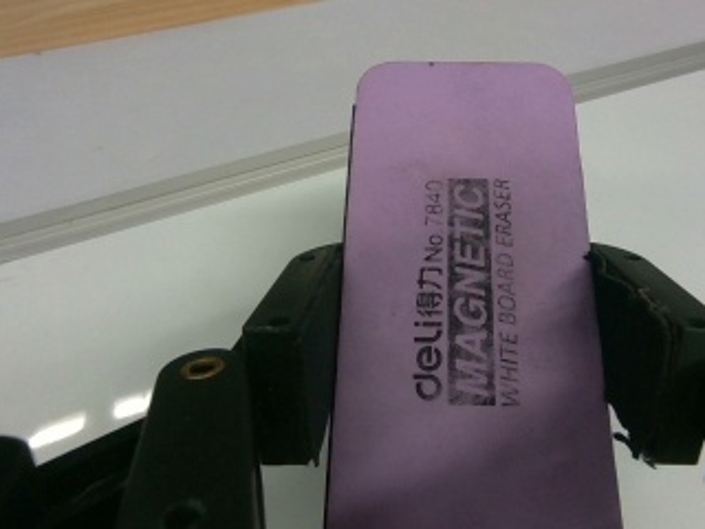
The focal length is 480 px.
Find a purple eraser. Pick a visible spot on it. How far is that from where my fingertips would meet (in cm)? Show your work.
Where the fingertips would meet: at (459, 296), depth ≈ 11.4 cm
Purple eraser: at (472, 444), depth ≈ 7.7 cm
Ahead = object depth − fingertip depth = 7.7 − 11.4 = -3.7 cm
Right of the fingertips ≈ -0.1 cm
Down from the fingertips ≈ 2.2 cm
Total distance = √(ahead² + right² + down²) = √((-3.7)² + (-0.1)² + 2.2²) = 4.3 cm
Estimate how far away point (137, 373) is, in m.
0.158
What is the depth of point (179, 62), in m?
0.239
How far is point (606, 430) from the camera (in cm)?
7.9
